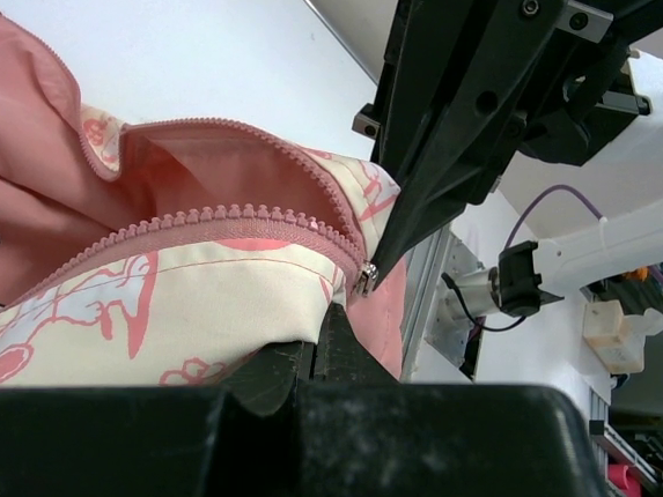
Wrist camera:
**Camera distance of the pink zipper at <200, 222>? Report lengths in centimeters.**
12.1cm

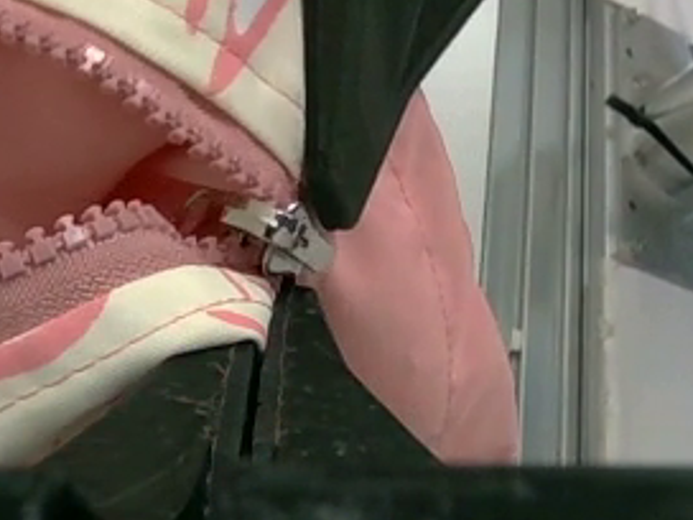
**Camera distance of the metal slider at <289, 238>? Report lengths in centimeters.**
13.9cm

